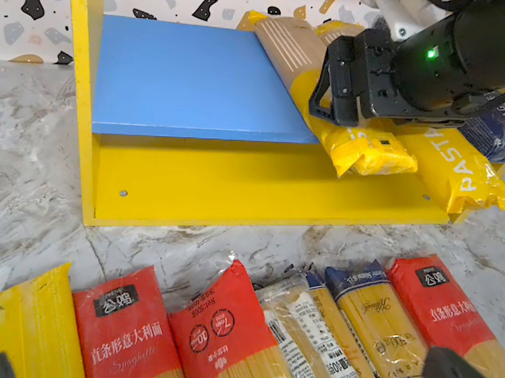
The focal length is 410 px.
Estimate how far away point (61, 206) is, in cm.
47.7
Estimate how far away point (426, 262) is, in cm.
48.1
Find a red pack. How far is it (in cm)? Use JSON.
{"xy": [125, 335], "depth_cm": 35.9}
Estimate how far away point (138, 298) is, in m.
0.38
